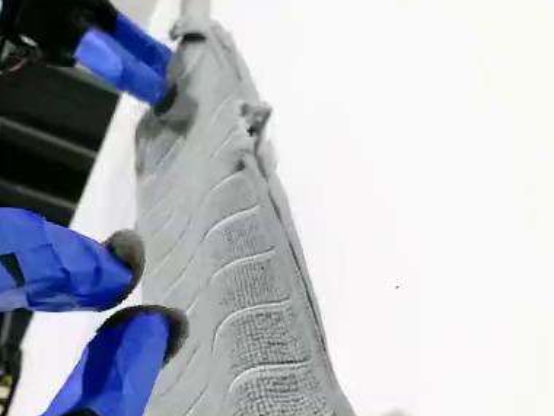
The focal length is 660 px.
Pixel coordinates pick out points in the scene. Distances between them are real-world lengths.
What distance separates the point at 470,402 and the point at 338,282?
0.061 m

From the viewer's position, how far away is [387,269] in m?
0.170

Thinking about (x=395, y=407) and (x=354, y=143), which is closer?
(x=395, y=407)

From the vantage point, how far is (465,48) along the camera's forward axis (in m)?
0.170

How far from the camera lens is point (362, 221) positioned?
0.613 ft

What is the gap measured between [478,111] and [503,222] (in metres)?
0.031

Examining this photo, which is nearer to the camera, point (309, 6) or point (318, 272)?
point (318, 272)

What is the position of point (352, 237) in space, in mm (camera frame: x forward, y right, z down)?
(188, 21, 8)

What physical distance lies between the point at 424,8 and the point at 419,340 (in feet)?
0.317

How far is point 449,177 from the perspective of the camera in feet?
0.525

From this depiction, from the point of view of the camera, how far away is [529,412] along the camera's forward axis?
12.0 cm

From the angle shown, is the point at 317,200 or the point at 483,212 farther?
the point at 317,200

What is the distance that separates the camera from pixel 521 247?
0.134 meters

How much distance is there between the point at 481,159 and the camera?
15.2 centimetres

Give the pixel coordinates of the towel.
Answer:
(239,340)

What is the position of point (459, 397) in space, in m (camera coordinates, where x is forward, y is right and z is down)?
(0.135, 0.037, 0.038)

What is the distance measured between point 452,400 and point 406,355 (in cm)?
1.8

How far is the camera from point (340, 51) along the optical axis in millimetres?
237
